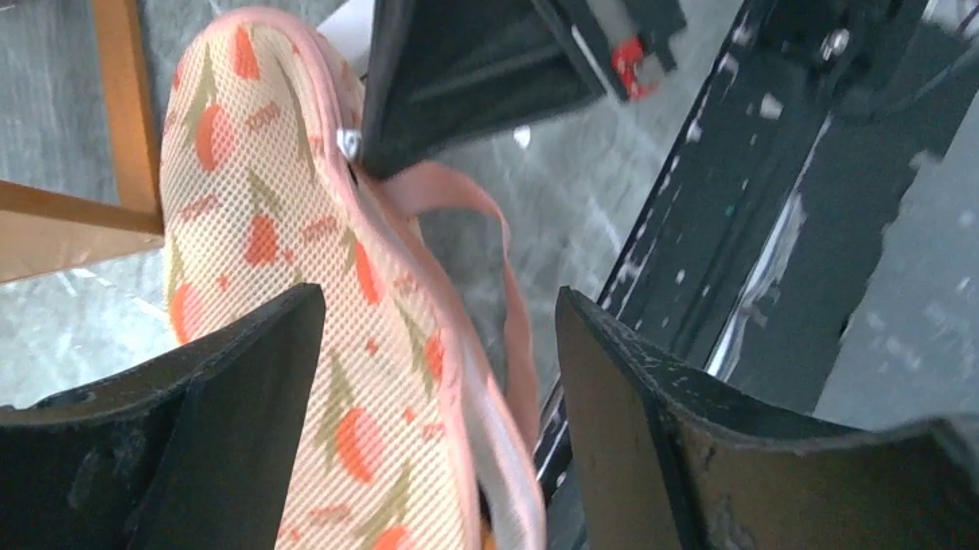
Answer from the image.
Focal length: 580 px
How much more forward travel do the fingers need to be level with the bag at (x=284, y=219) (meters)? Roughly is fine. Number only.

0.08

How far left or right should I steer the arm to line up with the bag at (x=284, y=219) (meters)? Roughly is fine. Number only. Positive means right.

-0.07

